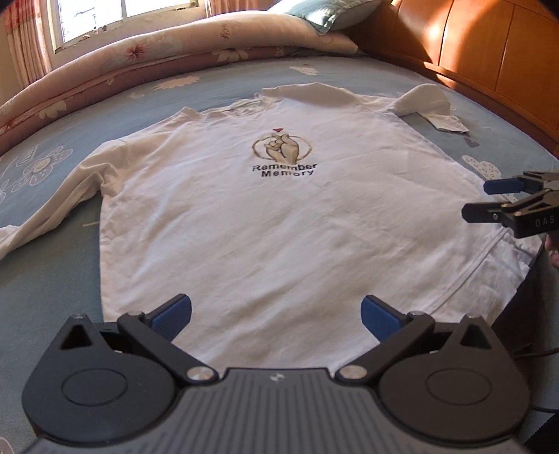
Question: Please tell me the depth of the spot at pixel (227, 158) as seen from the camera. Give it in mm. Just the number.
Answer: 315

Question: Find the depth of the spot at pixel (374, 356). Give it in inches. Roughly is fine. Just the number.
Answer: 3

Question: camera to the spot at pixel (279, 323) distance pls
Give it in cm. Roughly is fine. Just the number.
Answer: 17

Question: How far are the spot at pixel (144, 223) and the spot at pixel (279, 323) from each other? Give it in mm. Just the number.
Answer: 165

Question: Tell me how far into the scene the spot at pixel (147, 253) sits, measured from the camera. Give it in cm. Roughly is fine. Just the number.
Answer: 21

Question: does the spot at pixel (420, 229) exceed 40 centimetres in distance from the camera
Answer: no

